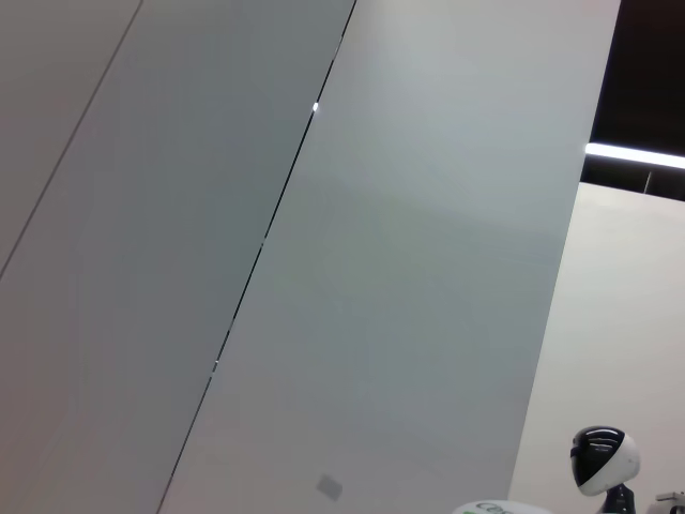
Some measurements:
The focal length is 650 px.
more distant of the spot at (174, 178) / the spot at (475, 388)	The spot at (475, 388).
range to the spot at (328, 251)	90 centimetres.
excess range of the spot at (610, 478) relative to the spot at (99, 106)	129 centimetres.
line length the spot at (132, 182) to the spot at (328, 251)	34 centimetres.
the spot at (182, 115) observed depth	67 centimetres.
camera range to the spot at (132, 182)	62 centimetres.
